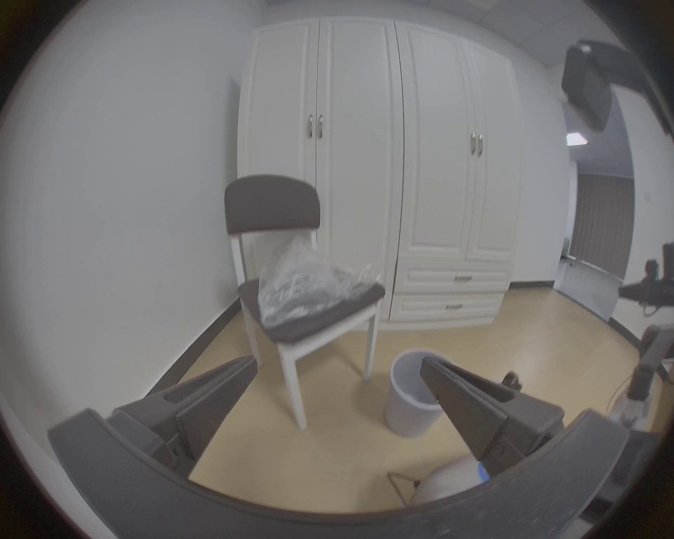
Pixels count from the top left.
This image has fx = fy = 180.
How much extra distance from the camera does point (473, 160) have compared with point (284, 250) in cm?
Approximately 21.4 centimeters
Please give distance of point (284, 250) from point (372, 423). (in cm)
Approximately 65.0 centimeters
distance from camera to point (372, 423) in cm?
Approximately 51.7 centimeters
How distant is point (420, 396) from point (223, 304) in cm?
Approximately 116.6 centimeters
